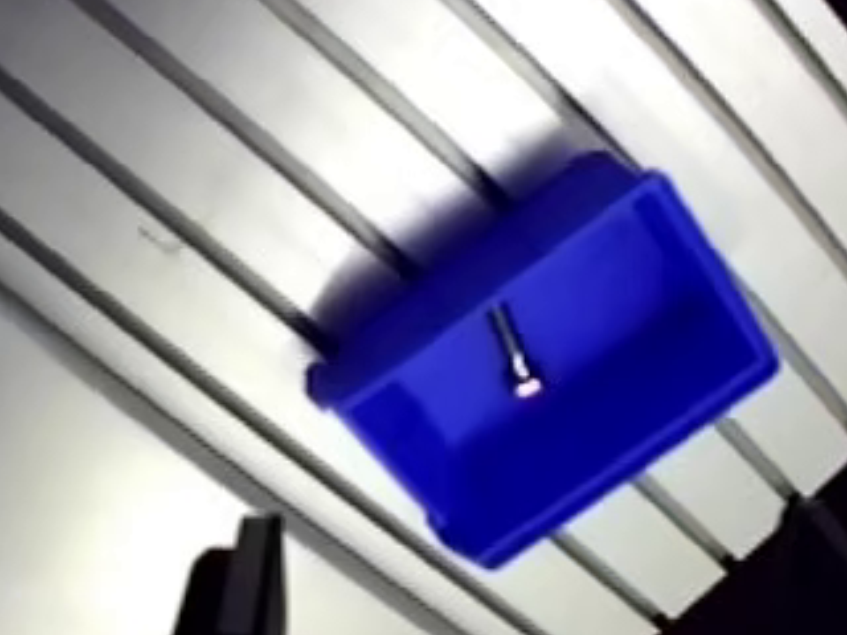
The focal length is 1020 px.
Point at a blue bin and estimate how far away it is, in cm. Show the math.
Position in the image: (610, 337)
Edges: (460, 250), (631, 476)
Span in the image = √((631 − 460)² + (476 − 250)²) = 283 px
True span ≈ 11.8 cm
Distance = focal length × true span / span in the image = 1020 × 11.8 / 283 = 42.5 cm
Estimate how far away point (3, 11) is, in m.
0.383
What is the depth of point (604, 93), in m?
0.410
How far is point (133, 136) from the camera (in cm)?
41.0
